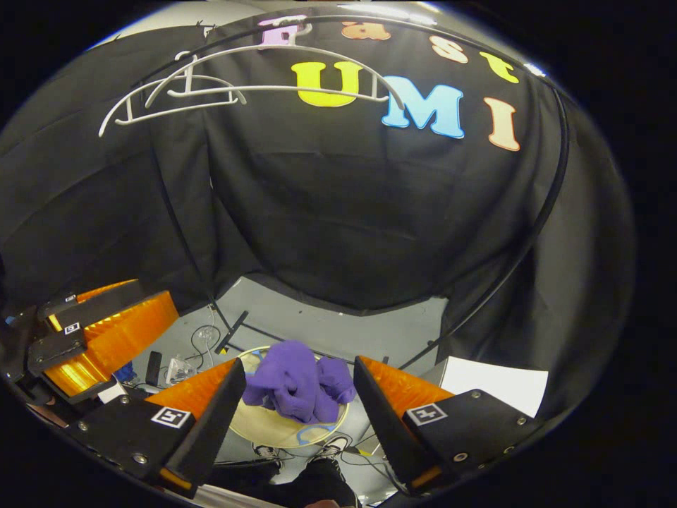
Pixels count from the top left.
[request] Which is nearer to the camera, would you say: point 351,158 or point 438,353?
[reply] point 351,158
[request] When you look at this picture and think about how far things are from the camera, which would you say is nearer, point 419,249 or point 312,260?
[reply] point 419,249
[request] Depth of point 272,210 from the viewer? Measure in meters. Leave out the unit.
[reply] 1.17
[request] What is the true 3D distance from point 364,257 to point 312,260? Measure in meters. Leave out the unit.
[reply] 0.31
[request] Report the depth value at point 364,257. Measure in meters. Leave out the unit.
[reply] 1.25
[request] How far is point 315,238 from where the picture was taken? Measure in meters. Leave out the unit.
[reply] 1.25
